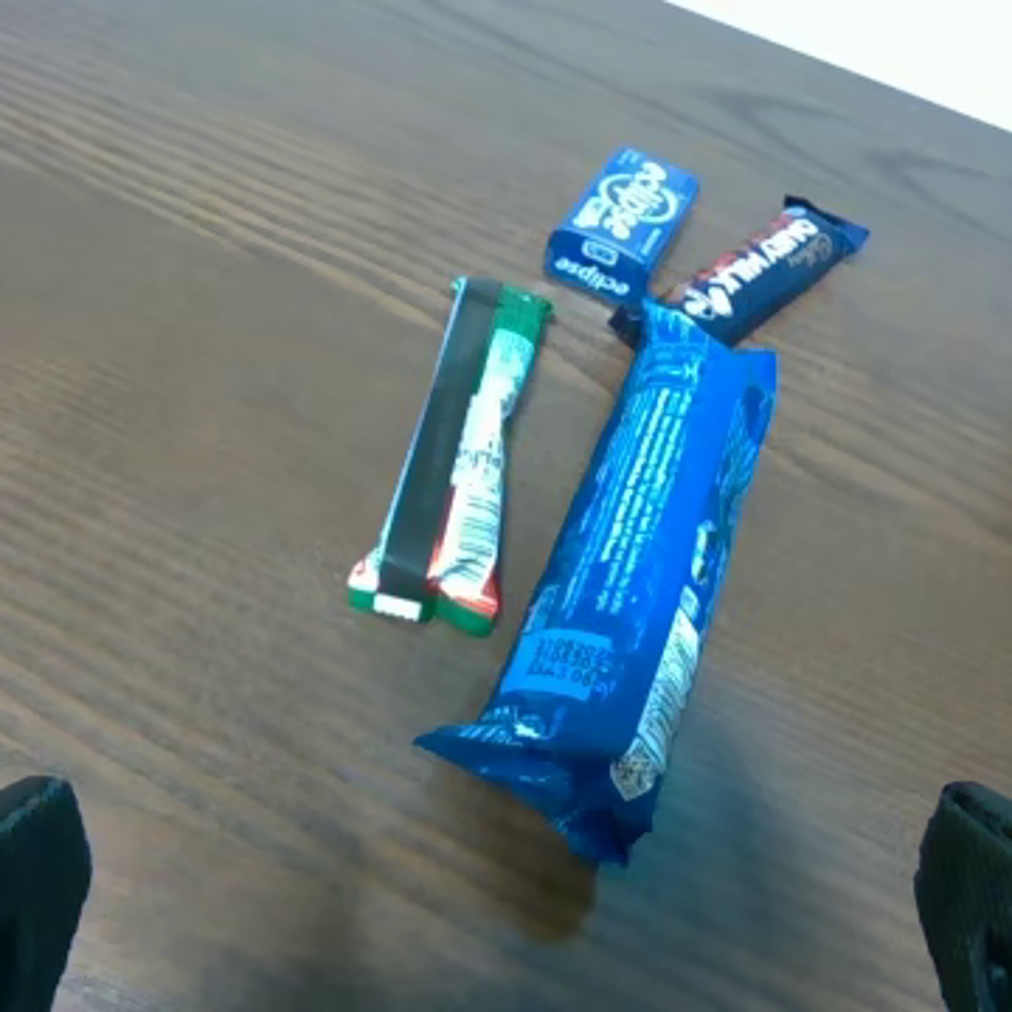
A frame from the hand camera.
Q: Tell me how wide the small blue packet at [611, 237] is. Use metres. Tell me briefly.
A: In reality, the small blue packet at [611, 237] is 0.038 metres wide.
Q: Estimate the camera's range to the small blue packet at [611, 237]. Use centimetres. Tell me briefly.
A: Measured from the camera, the small blue packet at [611, 237] is 33.6 centimetres away.
